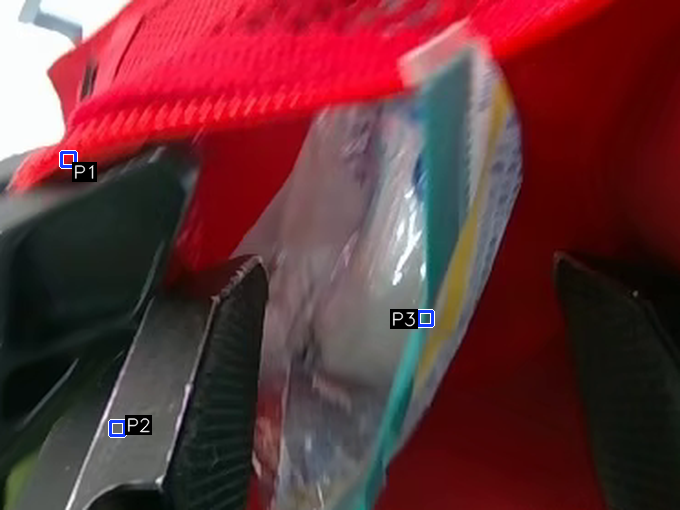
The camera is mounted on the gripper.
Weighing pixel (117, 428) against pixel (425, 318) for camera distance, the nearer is pixel (117, 428).
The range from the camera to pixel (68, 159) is 8 centimeters.
